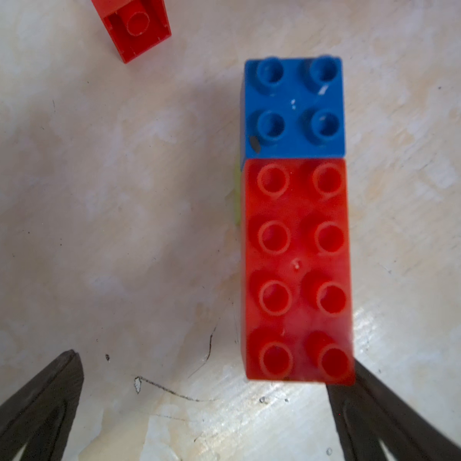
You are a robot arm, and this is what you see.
### Sideways, where's the red-blue strip compared to the fingertips? A rough figure will do. Don't use digits.
right by three centimetres

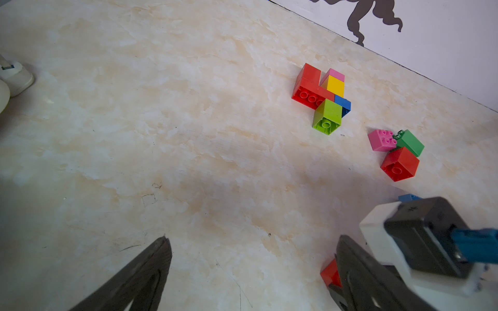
### Sideways, where's the joined lego compared to the fingertips? A rough figure will do. Don't use digits.
right by twelve centimetres

